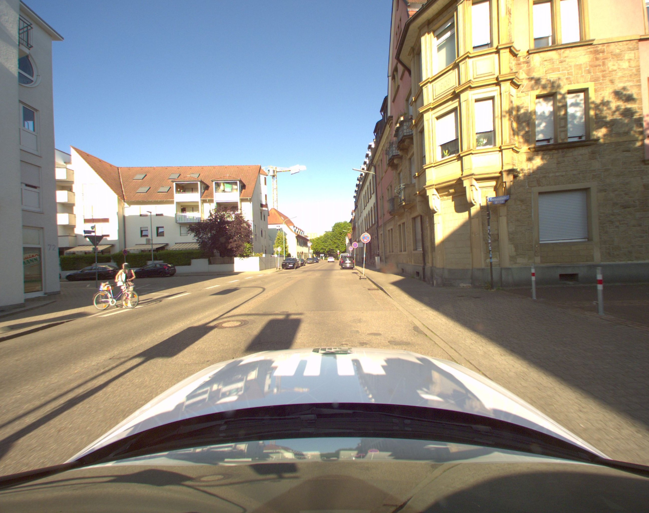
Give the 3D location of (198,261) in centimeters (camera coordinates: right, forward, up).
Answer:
(-1534, 2854, -71)

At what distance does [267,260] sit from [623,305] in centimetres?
3072

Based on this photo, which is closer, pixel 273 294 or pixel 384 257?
pixel 273 294

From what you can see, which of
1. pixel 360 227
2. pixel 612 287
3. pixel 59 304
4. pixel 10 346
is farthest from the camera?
pixel 360 227

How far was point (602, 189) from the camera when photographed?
327 inches

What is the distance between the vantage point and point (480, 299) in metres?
7.57

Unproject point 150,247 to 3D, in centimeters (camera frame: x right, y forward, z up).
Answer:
(-2278, 3099, 100)

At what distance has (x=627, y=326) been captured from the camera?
14.8 ft

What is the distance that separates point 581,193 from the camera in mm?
8610

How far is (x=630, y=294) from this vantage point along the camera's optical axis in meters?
6.64

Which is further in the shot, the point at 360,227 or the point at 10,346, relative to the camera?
the point at 360,227

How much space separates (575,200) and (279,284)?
46.1 ft

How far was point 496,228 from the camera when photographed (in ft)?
29.2

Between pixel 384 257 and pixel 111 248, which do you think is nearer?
pixel 384 257

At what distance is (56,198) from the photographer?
12.8 meters

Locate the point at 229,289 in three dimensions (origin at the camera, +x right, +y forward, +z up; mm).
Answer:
(-5632, 13814, -1960)

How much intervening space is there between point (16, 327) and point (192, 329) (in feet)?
20.3

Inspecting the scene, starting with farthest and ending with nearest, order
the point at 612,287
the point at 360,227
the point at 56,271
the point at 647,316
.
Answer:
the point at 360,227 → the point at 56,271 → the point at 612,287 → the point at 647,316

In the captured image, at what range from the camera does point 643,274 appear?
8.13 m

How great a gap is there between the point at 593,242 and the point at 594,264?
76cm

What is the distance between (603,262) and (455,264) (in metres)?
4.61

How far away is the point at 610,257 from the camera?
8342 millimetres

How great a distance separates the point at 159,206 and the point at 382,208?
28945 mm
